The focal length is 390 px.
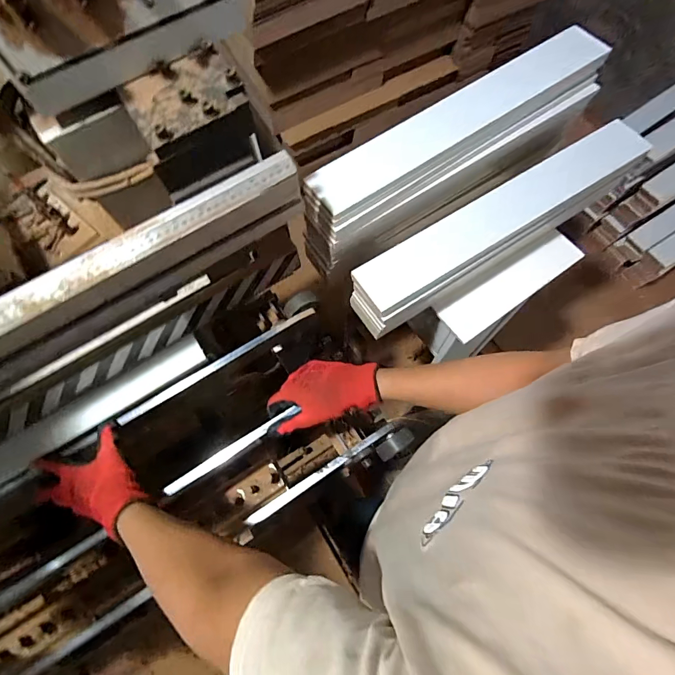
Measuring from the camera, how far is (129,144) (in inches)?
17.46

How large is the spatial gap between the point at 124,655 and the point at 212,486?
0.676m

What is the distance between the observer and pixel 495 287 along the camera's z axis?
0.704 m

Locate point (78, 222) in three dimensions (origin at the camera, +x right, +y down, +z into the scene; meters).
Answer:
(-0.519, -0.230, 0.783)

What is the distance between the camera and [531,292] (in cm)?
70.1

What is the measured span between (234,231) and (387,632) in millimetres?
410

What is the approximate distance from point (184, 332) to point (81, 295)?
0.196 meters

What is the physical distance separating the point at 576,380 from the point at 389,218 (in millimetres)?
405

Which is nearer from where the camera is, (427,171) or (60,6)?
(60,6)

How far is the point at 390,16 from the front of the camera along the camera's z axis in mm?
1275

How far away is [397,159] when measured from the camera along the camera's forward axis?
60.7 cm

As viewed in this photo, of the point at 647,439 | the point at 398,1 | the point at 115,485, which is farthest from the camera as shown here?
the point at 398,1

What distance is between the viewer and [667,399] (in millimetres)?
185

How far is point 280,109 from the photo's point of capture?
1.413m

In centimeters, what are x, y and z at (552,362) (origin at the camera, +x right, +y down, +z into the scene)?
(25.0, 2.9, 45.6)

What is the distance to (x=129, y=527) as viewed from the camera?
0.418 meters

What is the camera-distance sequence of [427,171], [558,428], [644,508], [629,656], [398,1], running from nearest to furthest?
1. [629,656]
2. [644,508]
3. [558,428]
4. [427,171]
5. [398,1]

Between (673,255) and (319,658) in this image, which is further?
(673,255)

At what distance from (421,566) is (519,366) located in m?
0.317

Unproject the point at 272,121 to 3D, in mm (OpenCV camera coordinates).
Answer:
(-239, -797, 1441)

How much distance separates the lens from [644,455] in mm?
161

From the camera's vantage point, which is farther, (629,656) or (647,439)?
(647,439)

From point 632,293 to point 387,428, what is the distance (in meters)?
1.366
